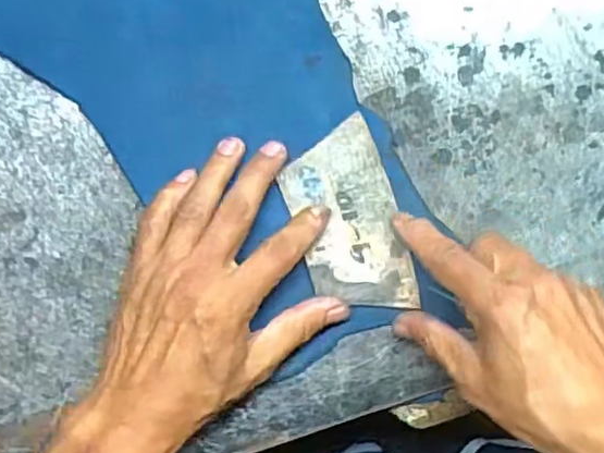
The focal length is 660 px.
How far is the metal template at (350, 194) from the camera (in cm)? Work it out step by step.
Edges: (349, 116), (417, 309)
Physical size ≈ 12.0 cm
Size in pixels = sqrt((417 - 349)^2 + (309 - 116)^2) = 205 px
Depth = focal length * physical size / size in pixels = 660 * 12.0 / 205 = 38.6 cm
